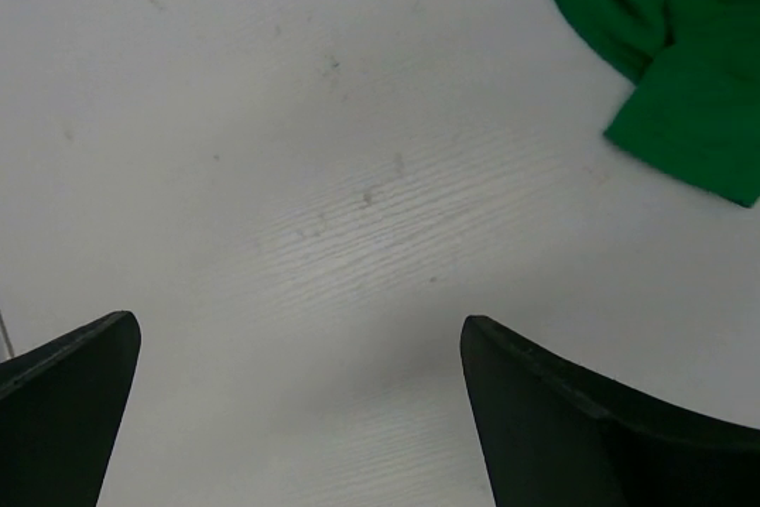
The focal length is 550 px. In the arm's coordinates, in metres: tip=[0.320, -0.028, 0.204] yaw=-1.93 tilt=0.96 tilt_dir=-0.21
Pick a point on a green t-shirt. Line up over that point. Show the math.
Green t-shirt: at (685, 55)
Where the gripper would land: (379, 307)
Gap right in the picture ~ 0.166 m
Gap up in the picture ~ 0.134 m
Picture right, in the arm's axes = (cos(yaw), sin(yaw)) = (cos(-1.93), sin(-1.93)) = (-0.352, -0.936)
Picture up, in the arm's axes = (-sin(yaw), cos(yaw)) = (0.936, -0.352)
Move = gap right * picture right + gap up * picture up = 0.166 * (-0.352, -0.936) + 0.134 * (0.936, -0.352) = (0.067, -0.203) m
New position = tip + move = (0.320, -0.028) + (0.067, -0.203) = (0.387, -0.231) m
Length of the move = sqrt(0.067**2 + (-0.203)**2) = 0.214 m
Lined up before the move (within 0.02 m)? 0.214 >= 0.02, so no
